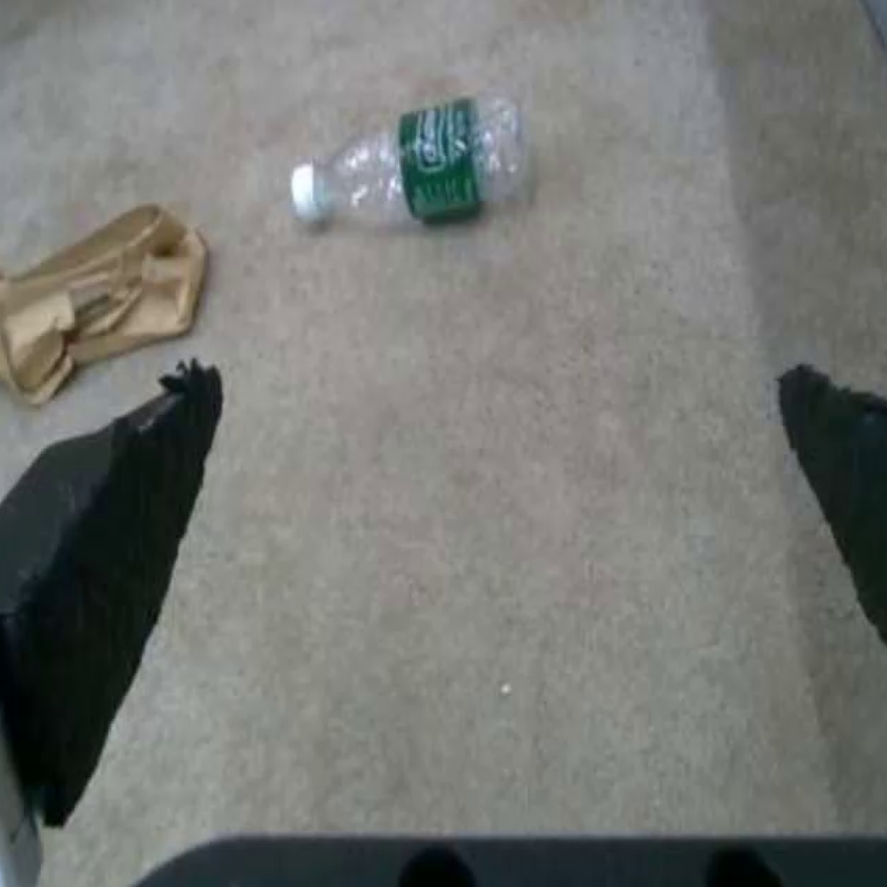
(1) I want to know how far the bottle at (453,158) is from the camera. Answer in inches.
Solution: 19.4 in.
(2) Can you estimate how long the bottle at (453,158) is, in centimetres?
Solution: 18.3 cm.
